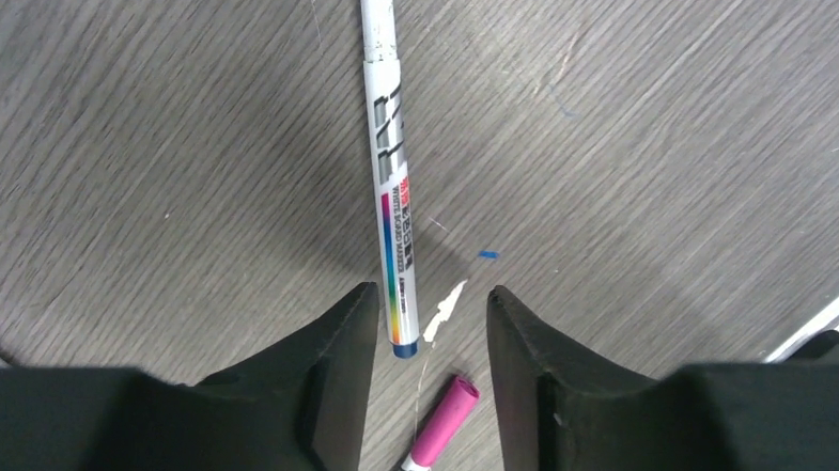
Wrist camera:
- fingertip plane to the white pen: 2.1 centimeters
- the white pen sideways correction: Left: 1.1 centimeters
